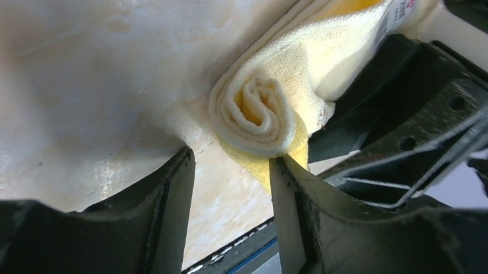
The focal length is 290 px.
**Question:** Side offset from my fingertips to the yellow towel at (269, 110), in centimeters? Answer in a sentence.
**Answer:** Measured left/right from the fingertips, the yellow towel at (269, 110) sits 1.8 cm to the right.

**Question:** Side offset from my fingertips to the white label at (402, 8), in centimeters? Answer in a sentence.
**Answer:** Measured left/right from the fingertips, the white label at (402, 8) sits 10.8 cm to the right.

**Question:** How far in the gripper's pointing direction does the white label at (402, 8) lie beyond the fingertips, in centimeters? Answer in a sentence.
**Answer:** The approach-axis offset between the TCP and the white label at (402, 8) is 8.5 cm.

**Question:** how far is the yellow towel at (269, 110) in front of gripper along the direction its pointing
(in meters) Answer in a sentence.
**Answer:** The along-axis distance from the fingertips to the yellow towel at (269, 110) works out to 0.006 m.

